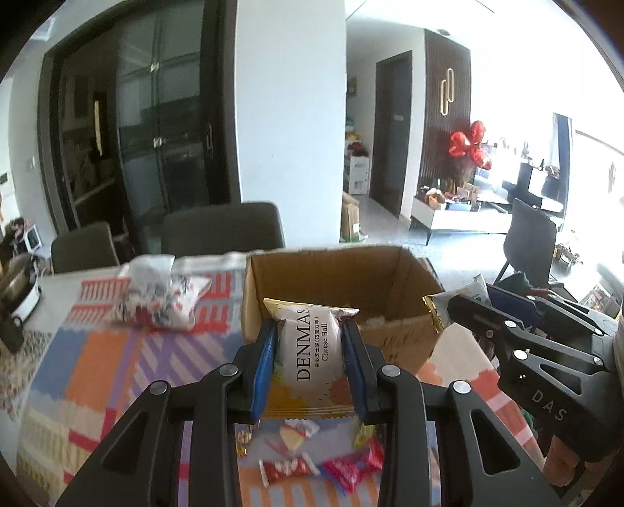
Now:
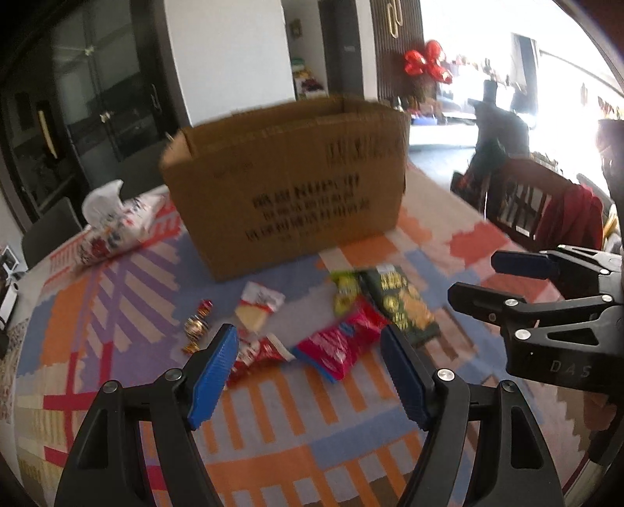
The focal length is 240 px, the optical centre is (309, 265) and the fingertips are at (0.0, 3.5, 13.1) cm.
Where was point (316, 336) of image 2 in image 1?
[339, 463]
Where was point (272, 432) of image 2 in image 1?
out of view
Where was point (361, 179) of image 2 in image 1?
[399, 355]
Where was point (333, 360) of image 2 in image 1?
[348, 482]
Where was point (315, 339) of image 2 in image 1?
[337, 465]
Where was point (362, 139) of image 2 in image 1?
[410, 333]
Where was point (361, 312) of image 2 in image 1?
[372, 452]
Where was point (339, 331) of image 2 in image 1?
[356, 466]
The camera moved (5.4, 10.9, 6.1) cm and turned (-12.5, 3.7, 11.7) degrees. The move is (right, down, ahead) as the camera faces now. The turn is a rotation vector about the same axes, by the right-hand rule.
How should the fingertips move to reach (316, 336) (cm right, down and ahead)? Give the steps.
Same point in image 1: (339, 463)
Lens distortion: too large to triangulate
Depth by eye ~ 18.5 cm
Right of the camera ~ 0.6 cm
Down from the camera ~ 5.7 cm
From the fingertips = (right, down, depth) - fingertips = (0.6, 5.7, 18.5) - (0.0, 3.5, 13.1) = (0.6, 2.2, 5.4) cm
Between the fingers? no
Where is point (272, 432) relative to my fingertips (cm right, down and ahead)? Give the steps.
Same point in image 1: out of view, so can't triangulate
Depth by eye ~ 14.7 cm
Right of the camera ~ -2.7 cm
Down from the camera ~ 12.6 cm
From the fingertips = (right, down, depth) - fingertips = (-2.7, 12.6, 14.7) - (0.0, 3.5, 13.1) = (-2.7, 9.1, 1.6) cm
Between the fingers? no
